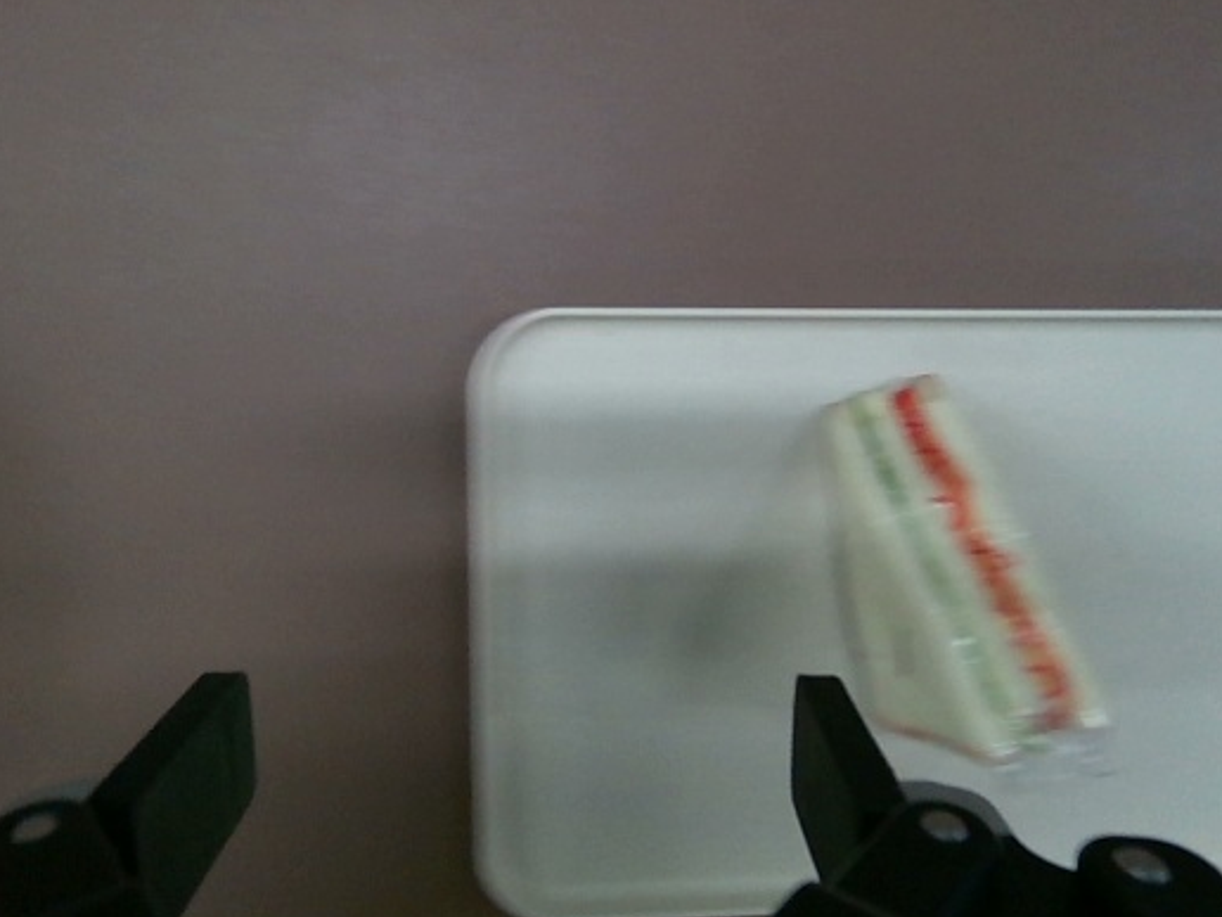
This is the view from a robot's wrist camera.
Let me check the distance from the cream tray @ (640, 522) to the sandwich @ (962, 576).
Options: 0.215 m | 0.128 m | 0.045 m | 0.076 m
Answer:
0.128 m
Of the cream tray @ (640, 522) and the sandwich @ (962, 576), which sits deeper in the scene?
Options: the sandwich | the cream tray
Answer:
the cream tray
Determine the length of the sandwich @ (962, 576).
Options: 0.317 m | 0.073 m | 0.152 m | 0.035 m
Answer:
0.152 m
